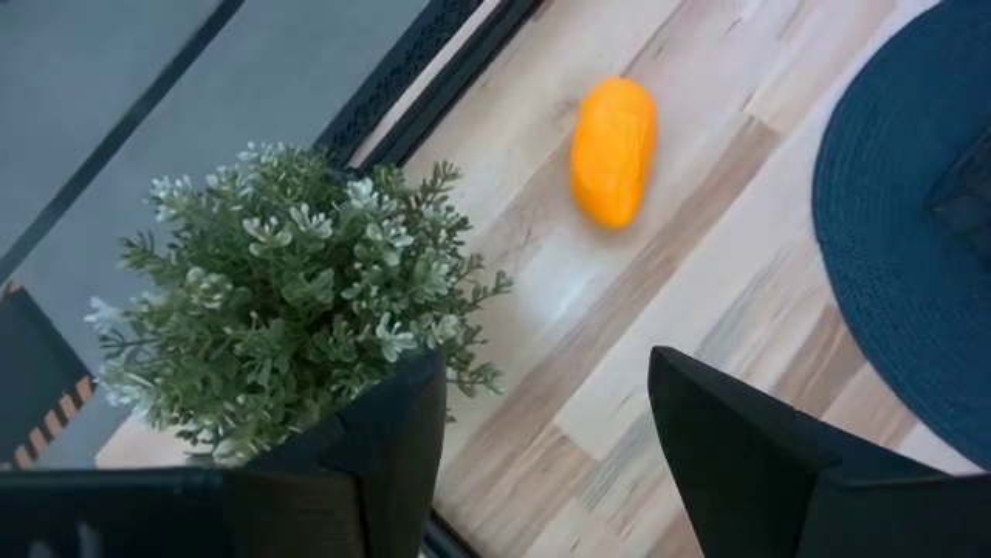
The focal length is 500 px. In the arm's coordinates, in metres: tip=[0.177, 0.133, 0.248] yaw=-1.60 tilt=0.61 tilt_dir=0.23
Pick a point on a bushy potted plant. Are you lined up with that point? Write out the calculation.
Bushy potted plant: pixel (312, 272)
Going straight down, the gripper lands at: (581, 395)
Error right in the picture ≈ -0.101 m
Error up in the picture ≈ 0.045 m
Picture right, in the arm's axes = (cos(yaw), sin(yaw)) = (cos(-1.60), sin(-1.60)) = (-0.029, -1.000)
Picture up, in the arm's axes = (-sin(yaw), cos(yaw)) = (1.000, -0.029)
Move = error right * picture right + error up * picture up = -0.101 * (-0.029, -1.000) + 0.045 * (1.000, -0.029) = (0.048, 0.100) m
New position = tip + move = (0.177, 0.133) + (0.048, 0.100) = (0.225, 0.233) m
Distance to move = sqrt(0.048^2 + 0.100^2) = 0.111 m
Lined up (within 0.02 m)? 0.111 >= 0.02, so no
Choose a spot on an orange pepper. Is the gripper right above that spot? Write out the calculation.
Orange pepper: pixel (613, 146)
Going straight down, the gripper lands at: (581, 395)
Error right in the picture ≈ 0.030 m
Error up in the picture ≈ 0.163 m
Picture right, in the arm's axes = (cos(yaw), sin(yaw)) = (cos(-1.60), sin(-1.60)) = (-0.029, -1.000)
Picture up, in the arm's axes = (-sin(yaw), cos(yaw)) = (1.000, -0.029)
Move = error right * picture right + error up * picture up = 0.030 * (-0.029, -1.000) + 0.163 * (1.000, -0.029) = (0.162, -0.035) m
New position = tip + move = (0.177, 0.133) + (0.162, -0.035) = (0.339, 0.098) m
Distance to move = sqrt(0.162^2 + (-0.035)^2) = 0.166 m
Lined up (within 0.02 m)? 0.166 >= 0.02, so no
